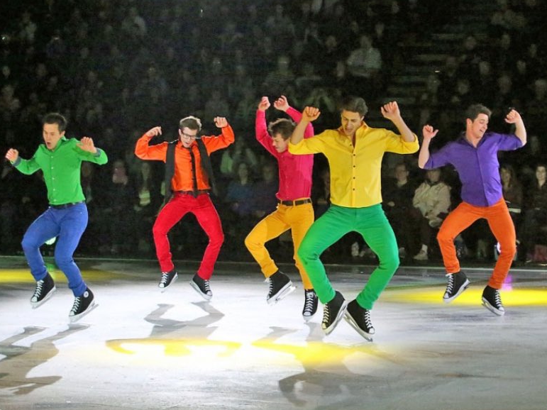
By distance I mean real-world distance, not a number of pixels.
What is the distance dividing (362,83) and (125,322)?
9.08 metres

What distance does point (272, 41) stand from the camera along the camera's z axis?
1841cm

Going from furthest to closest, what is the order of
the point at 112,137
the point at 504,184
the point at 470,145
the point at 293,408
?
the point at 112,137, the point at 504,184, the point at 470,145, the point at 293,408

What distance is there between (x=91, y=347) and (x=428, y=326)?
9.45 ft

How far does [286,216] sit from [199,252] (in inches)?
256

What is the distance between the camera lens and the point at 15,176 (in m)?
17.4

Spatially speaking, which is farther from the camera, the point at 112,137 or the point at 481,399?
the point at 112,137

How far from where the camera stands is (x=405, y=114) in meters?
17.1

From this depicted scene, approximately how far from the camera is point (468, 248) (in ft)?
50.5

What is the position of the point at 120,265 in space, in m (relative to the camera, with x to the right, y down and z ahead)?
(-2.18, 0.87, 14.94)

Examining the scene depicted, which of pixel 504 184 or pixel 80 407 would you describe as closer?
pixel 80 407

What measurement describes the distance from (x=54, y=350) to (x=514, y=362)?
331cm

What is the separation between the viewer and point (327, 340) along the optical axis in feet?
26.7

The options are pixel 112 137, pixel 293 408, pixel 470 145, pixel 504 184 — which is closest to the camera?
pixel 293 408

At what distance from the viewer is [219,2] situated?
64.4 feet

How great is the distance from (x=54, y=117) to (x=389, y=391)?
4.45 m

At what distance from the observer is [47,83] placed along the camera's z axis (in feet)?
62.7

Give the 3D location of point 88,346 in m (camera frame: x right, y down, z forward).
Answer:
(-1.39, 1.06, 7.85)

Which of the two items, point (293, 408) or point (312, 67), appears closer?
point (293, 408)

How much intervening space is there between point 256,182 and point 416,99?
129 inches

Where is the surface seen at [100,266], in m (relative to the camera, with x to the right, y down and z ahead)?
(-2.45, 0.87, 14.78)

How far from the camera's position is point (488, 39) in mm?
17004

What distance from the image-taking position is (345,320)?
9.17 metres
